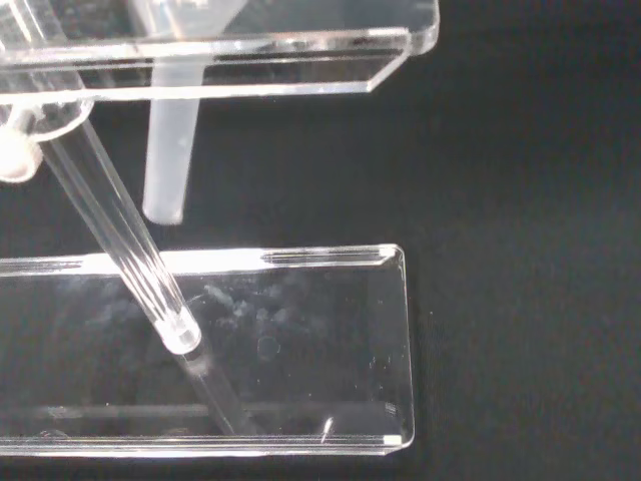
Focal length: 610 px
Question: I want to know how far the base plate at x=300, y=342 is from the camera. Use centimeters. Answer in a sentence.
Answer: In this image, the depth of the base plate at x=300, y=342 is roughly 27.0 cm.

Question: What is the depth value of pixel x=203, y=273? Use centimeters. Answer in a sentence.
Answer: The depth of pixel x=203, y=273 is 29.7 cm.

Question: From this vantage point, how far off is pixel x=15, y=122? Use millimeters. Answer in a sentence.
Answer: Pixel x=15, y=122 has a depth from the camera of 144 mm.

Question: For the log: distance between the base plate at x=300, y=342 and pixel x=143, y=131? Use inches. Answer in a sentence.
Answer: Between the base plate at x=300, y=342 and pixel x=143, y=131, the distance is 6.9 in.

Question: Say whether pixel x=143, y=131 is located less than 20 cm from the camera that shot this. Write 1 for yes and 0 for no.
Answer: 0

